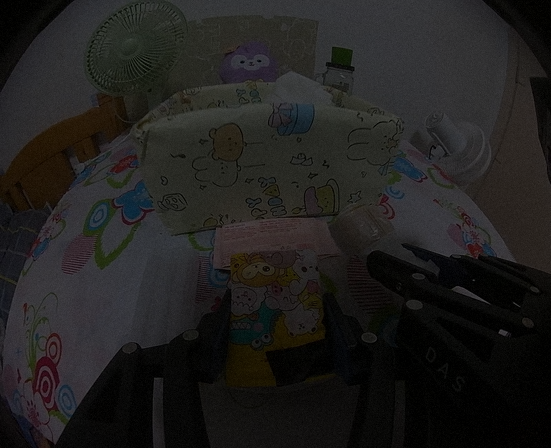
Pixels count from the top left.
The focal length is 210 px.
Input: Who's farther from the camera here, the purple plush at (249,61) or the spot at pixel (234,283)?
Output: purple plush at (249,61)
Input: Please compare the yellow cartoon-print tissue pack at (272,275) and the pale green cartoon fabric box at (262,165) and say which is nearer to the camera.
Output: yellow cartoon-print tissue pack
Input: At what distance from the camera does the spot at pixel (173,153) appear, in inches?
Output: 4.2
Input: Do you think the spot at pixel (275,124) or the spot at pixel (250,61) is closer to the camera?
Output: spot at pixel (275,124)
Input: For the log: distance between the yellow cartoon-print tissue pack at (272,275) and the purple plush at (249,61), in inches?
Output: 19.8
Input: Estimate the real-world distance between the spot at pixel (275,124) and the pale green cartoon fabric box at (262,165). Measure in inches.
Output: 1.2
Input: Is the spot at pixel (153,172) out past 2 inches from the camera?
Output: yes
